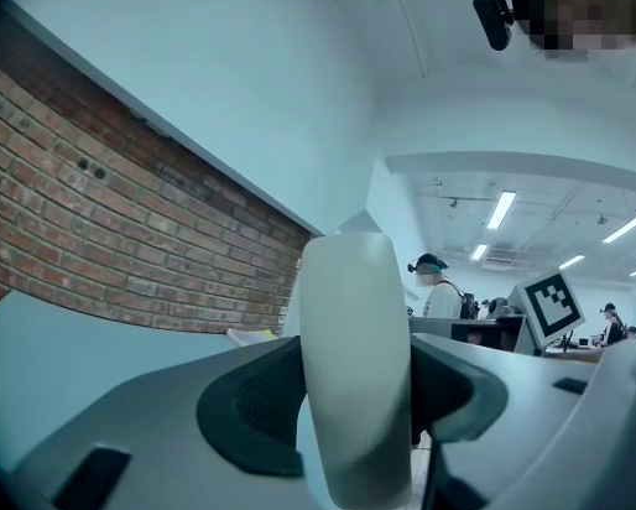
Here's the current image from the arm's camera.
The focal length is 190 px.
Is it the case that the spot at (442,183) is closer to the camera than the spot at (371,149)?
no
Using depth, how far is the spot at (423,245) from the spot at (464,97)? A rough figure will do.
382 cm
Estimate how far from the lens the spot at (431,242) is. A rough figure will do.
458 cm
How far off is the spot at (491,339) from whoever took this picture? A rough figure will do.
13 cm
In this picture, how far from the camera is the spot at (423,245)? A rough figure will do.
426 cm
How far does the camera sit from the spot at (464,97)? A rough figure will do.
93 cm
